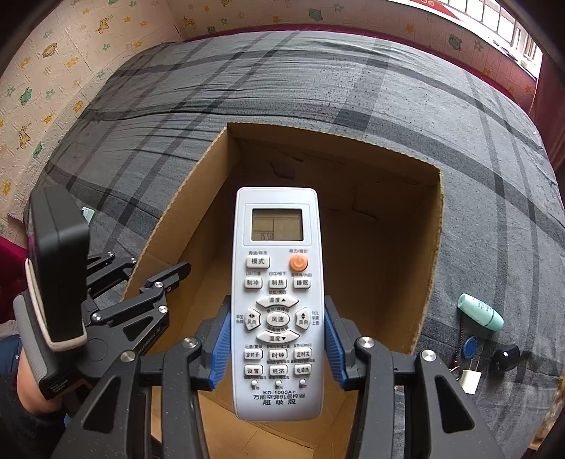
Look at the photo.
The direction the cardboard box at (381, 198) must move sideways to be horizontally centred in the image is left.
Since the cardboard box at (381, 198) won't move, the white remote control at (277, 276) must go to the right in the image to meet it.
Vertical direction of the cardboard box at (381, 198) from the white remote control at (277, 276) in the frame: up
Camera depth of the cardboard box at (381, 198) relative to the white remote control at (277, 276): farther.
